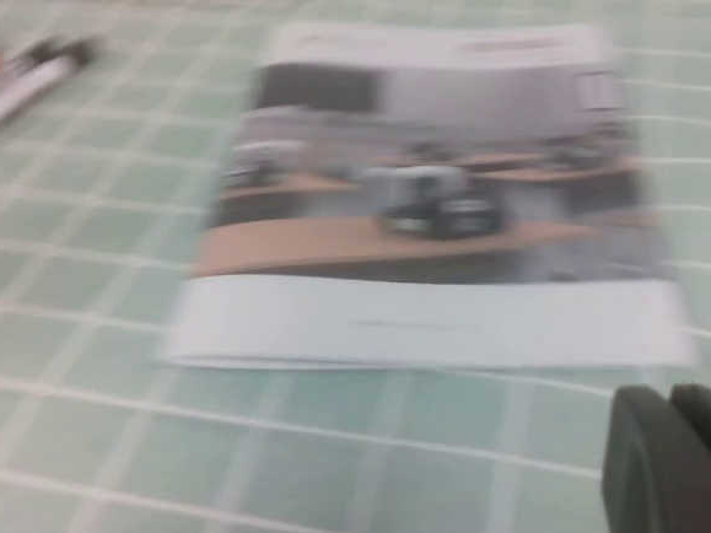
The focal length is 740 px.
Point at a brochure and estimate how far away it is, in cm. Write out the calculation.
Pixel: (435, 203)
Edges: (220, 195), (650, 195)
Size in the image = 650 − 220 = 430 px
True size ≈ 21.5 cm
Distance = focal length × true size ÷ size in the image = 740 × 21.5 ÷ 430 = 37.0 cm
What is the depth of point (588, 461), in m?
0.268
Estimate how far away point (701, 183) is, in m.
0.375
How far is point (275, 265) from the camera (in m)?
0.341
